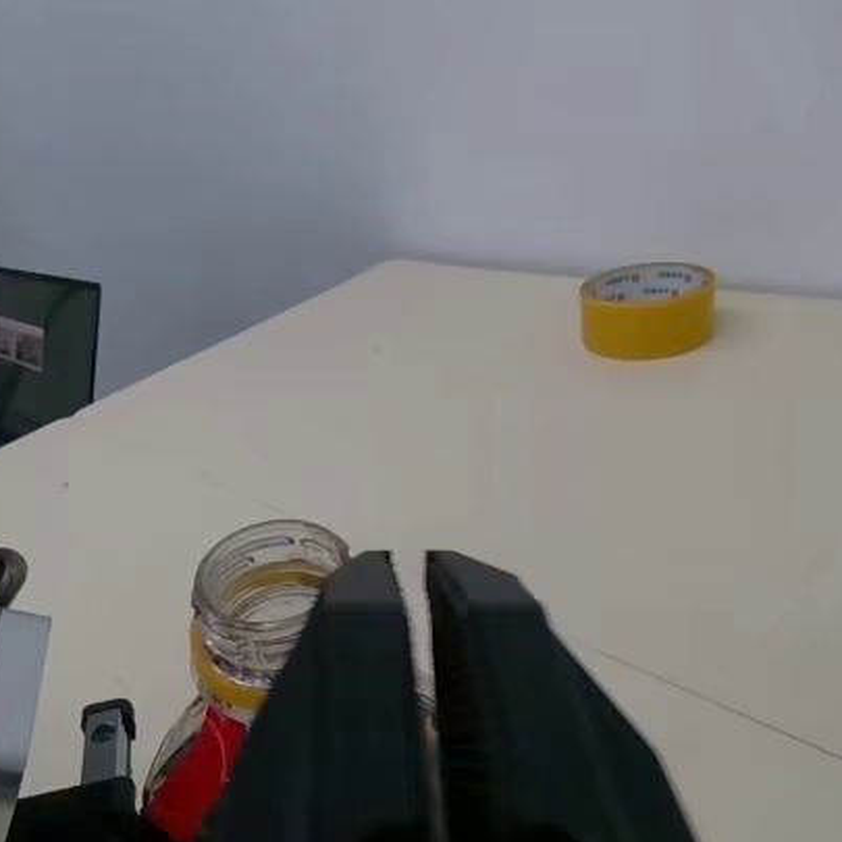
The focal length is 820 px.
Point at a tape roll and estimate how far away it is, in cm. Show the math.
Position in the image: (647, 310)
Opposite edges: (583, 310), (712, 310)
Size in pixels = 712 − 583 = 129 px
Actual size ≈ 8.7 cm
Distance from the camera = focal length × actual size ÷ size in pixels = 820 × 8.7 ÷ 129 = 55.3 cm
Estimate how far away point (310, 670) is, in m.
0.071
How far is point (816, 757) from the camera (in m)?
0.278
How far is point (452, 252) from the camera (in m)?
0.880
